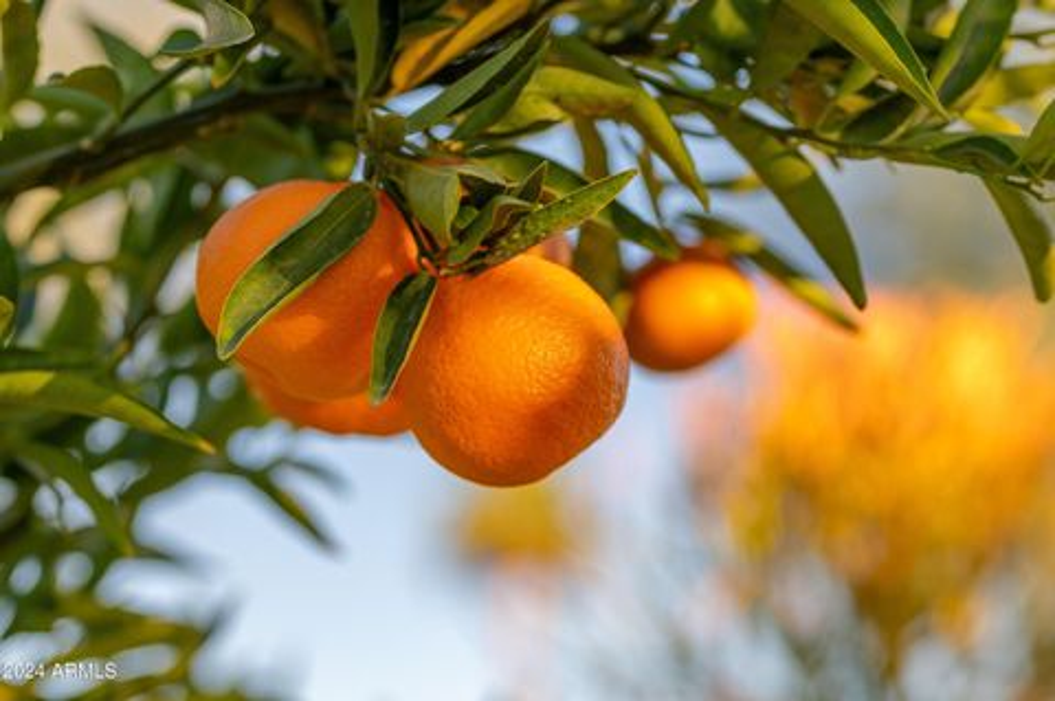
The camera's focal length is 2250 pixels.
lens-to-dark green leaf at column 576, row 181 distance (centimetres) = 70.9
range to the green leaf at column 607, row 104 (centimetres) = 70.3
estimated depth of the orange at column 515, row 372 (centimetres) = 67.5
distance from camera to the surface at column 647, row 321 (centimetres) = 84.6
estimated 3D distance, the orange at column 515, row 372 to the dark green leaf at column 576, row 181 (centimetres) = 7.2
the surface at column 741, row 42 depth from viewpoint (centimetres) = 74.7
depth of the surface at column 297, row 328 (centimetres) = 66.2
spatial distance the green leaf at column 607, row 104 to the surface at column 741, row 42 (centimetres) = 6.9
